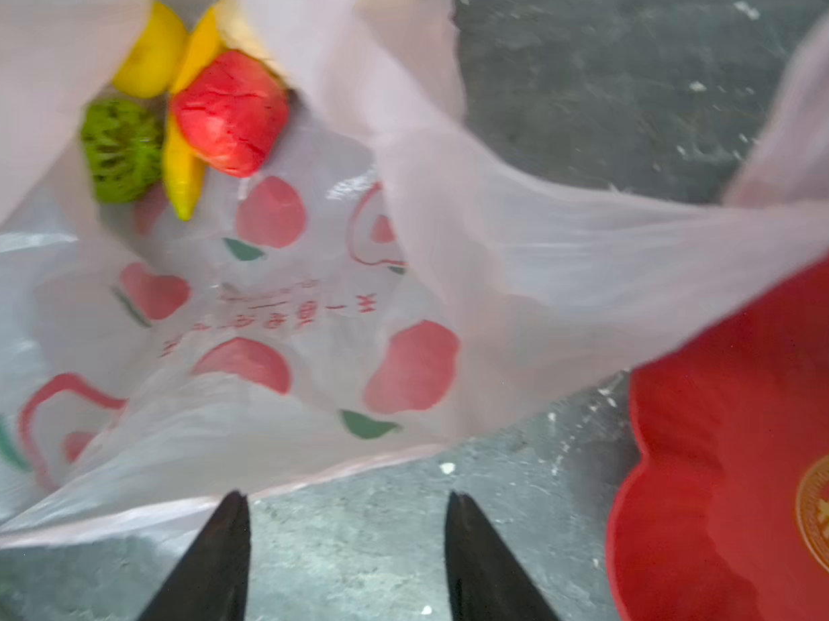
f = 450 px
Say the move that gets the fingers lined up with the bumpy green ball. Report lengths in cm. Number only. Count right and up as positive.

[-15.9, +1.8]

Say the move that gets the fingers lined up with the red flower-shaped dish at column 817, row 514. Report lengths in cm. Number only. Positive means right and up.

[+22.6, -11.4]

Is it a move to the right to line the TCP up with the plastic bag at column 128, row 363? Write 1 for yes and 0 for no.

0

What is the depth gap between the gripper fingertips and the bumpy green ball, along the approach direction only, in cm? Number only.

25.9

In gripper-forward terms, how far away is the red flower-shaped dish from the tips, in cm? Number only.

7.7

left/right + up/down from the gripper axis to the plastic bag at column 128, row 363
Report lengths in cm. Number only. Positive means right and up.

[-12.5, -8.1]

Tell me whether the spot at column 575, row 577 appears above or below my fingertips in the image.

below

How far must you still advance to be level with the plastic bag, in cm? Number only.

14.5

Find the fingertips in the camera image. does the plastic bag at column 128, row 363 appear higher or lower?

higher

